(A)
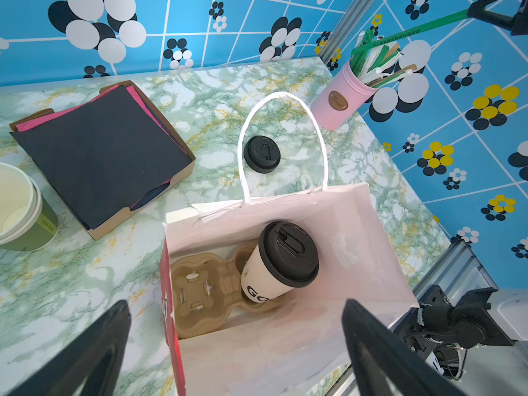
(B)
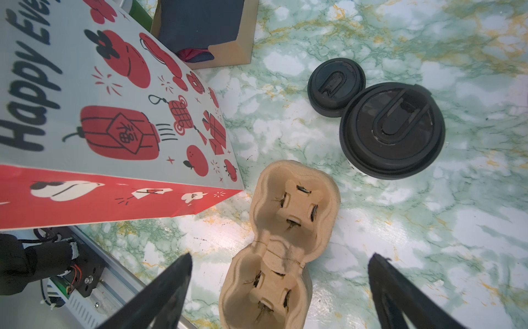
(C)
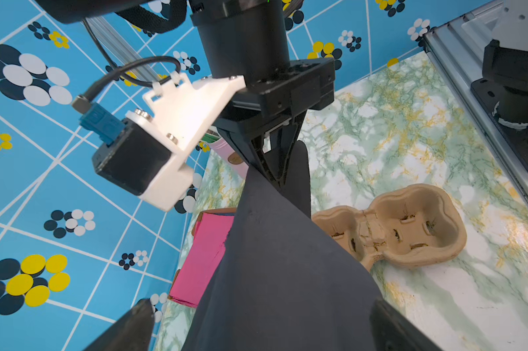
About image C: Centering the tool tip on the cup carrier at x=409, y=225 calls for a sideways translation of 237 millimeters right.
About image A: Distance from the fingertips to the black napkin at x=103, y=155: 371 millimeters.
